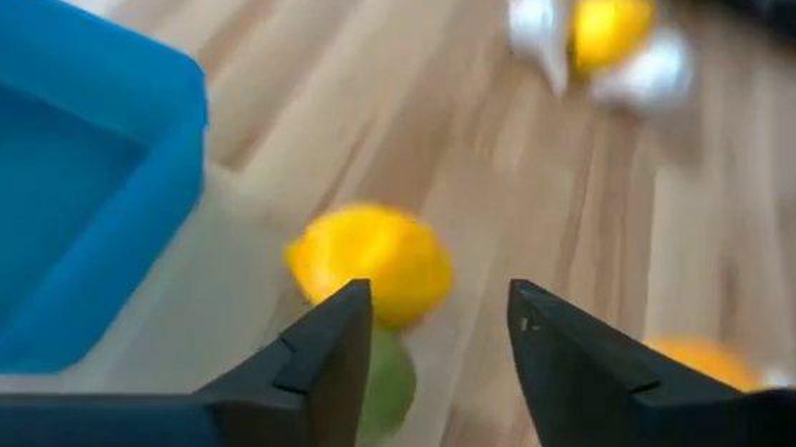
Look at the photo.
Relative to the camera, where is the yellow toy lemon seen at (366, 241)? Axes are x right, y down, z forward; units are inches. -0.5, 0.3, 6.8
